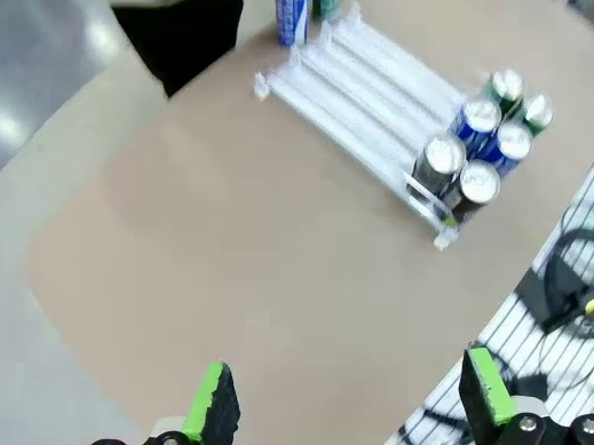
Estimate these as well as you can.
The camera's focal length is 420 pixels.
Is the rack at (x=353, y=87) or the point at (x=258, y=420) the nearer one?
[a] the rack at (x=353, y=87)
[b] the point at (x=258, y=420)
b
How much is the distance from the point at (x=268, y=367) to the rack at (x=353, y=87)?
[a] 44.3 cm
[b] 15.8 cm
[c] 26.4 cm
a
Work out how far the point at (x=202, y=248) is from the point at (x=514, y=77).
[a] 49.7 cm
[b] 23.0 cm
a
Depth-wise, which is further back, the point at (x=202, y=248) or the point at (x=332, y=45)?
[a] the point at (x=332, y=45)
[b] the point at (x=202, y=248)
a
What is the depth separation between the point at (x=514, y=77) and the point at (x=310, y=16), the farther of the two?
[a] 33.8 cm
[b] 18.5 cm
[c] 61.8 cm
b
